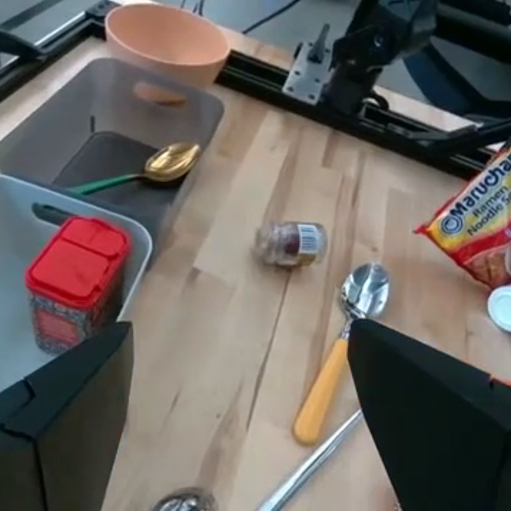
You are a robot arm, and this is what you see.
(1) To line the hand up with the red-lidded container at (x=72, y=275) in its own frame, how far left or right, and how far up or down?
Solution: Left: 9.0 centimetres / down: 5.1 centimetres.
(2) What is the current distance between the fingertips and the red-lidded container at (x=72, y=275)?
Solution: About 19.5 centimetres.
